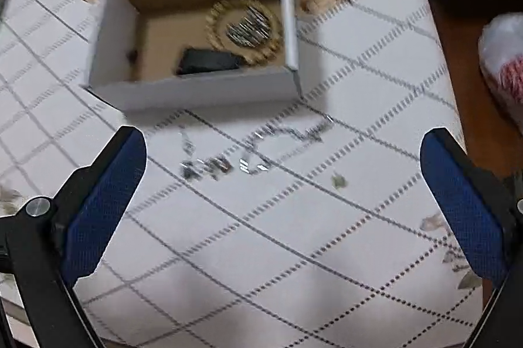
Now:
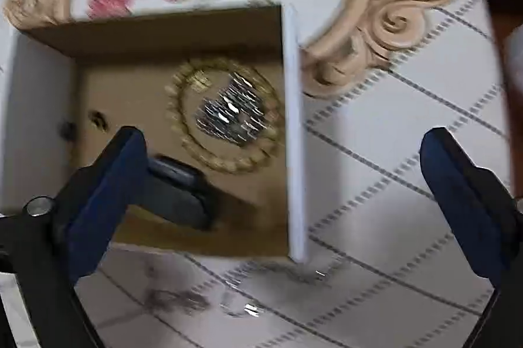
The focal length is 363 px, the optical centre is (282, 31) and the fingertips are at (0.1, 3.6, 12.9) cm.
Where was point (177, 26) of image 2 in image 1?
out of view
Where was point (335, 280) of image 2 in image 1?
[324, 136]
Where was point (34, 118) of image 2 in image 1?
[111, 44]
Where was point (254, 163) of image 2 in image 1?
[265, 57]
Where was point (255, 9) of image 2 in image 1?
out of view
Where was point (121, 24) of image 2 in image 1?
out of view
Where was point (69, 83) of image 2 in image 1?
[134, 26]
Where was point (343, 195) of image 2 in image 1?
[324, 76]
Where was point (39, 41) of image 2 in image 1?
out of view
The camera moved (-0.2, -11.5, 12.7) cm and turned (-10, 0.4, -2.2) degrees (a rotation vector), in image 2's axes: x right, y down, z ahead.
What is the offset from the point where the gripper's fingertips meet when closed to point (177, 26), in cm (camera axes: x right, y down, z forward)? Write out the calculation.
In image 1: out of view, so can't triangulate
Depth ~ 19.3 cm
Right of the camera = (x - centre x) * depth / focal length = (177 - 282) * 19.3 / 363 = -5.6 cm
Down from the camera = (y - centre y) * depth / focal length = (26 - 31) * 19.3 / 363 = -0.3 cm
From the fingertips = (right, down, depth) - fingertips = (-5.6, -0.3, 19.3) - (0.1, 3.6, 12.9) = (-5.7, -3.9, 6.4) cm
Would closing now pinch that exact spot? no
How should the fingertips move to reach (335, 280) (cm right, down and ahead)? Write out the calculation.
In image 1: (324, 136)
Lens distortion: too large to triangulate
Depth ~ 18.2 cm
Right of the camera ~ 3.2 cm
Down from the camera ~ 15.3 cm
From the fingertips = (right, down, depth) - fingertips = (3.2, 15.3, 18.2) - (0.1, 3.6, 12.9) = (3.1, 11.7, 5.3) cm
Would closing now pinch that exact spot? no
